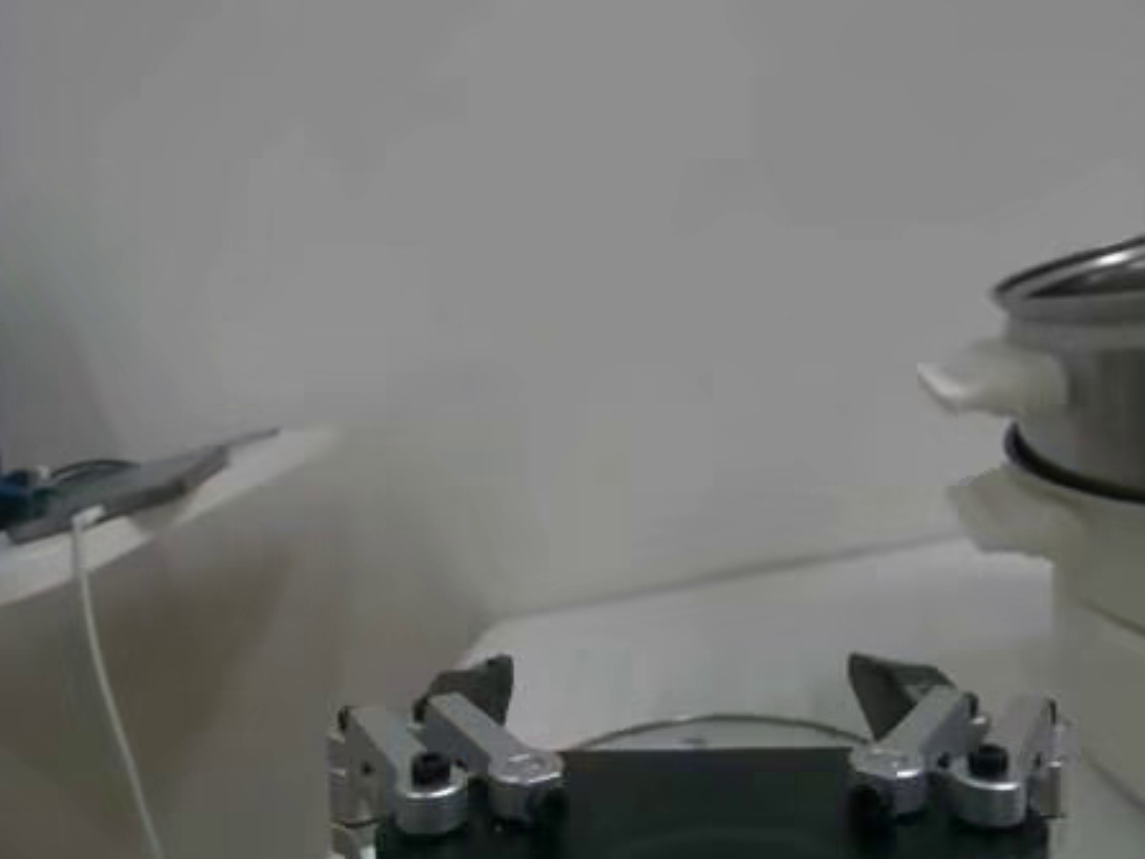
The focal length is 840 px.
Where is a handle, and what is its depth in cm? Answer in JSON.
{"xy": [998, 379], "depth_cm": 32.4}
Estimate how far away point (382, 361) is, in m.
0.715
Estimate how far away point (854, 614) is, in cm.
59.5
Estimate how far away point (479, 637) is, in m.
0.729
